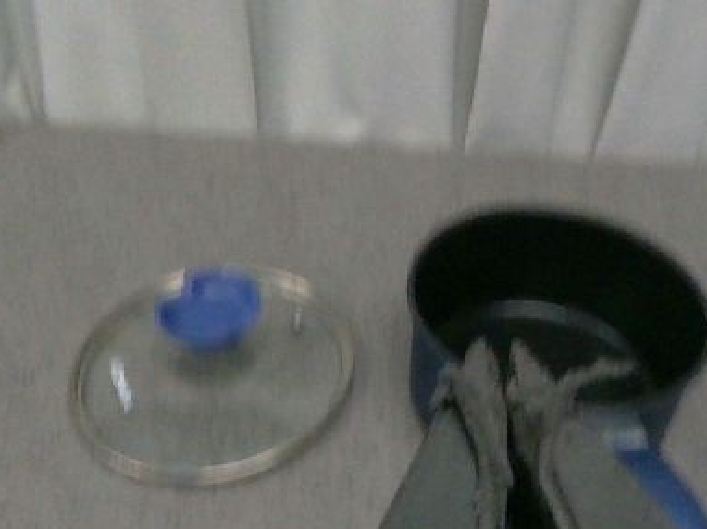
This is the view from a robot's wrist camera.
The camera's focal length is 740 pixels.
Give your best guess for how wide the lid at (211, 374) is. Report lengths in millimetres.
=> 168 mm
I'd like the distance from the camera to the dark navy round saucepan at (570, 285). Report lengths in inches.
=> 19.5 in
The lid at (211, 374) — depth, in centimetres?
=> 45.9 cm
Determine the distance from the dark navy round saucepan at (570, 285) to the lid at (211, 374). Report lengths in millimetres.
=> 239 mm
